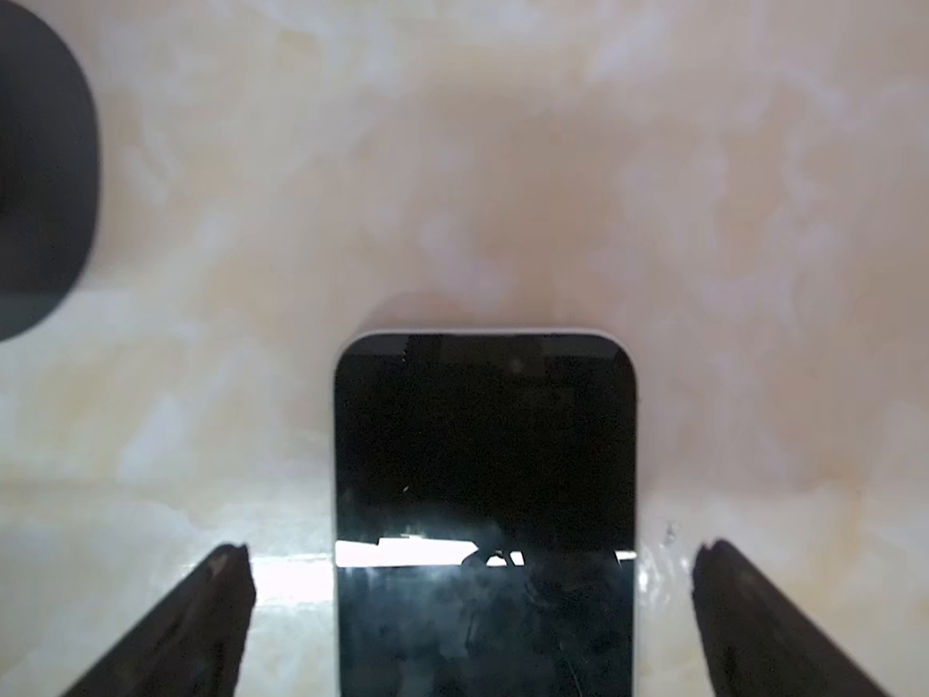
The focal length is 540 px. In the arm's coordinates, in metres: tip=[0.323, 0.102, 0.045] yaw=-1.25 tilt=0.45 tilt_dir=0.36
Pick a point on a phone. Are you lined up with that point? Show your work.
Phone: pixel (486, 428)
Where the gripper would land: (473, 504)
Error right in the picture ≈ 0.003 m
Error up in the picture ≈ 0.017 m
Picture right, in the arm's axes = (cos(yaw), sin(yaw)) = (cos(-1.25), sin(-1.25)) = (0.315, -0.949)
Picture up, in the arm's axes = (-sin(yaw), cos(yaw)) = (0.949, 0.315)
Move = error right × picture right + error up × picture up = 0.003 × (0.315, -0.949) + 0.017 × (0.949, 0.315) = (0.017, 0.003) m
Target = tip + move = (0.323, 0.102) + (0.017, 0.003) = (0.340, 0.105) m
Length of the move = √(0.017² + 0.003²) = 0.017 m
Lined up (within 0.02 m)? 0.017 < 0.02, so yes
